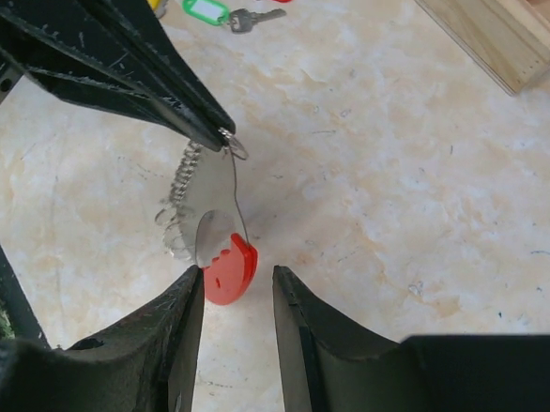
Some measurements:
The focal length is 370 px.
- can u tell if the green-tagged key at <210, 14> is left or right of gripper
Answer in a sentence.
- The side of the gripper that the green-tagged key at <210, 14> is on is the left.
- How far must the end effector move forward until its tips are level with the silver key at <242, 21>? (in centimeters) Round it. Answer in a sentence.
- The remaining forward travel before the fingers are even with the silver key at <242, 21> is 28 centimeters.
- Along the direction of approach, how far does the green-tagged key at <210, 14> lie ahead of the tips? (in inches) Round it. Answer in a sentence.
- The along-axis distance from the fingertips to the green-tagged key at <210, 14> works out to 11 inches.
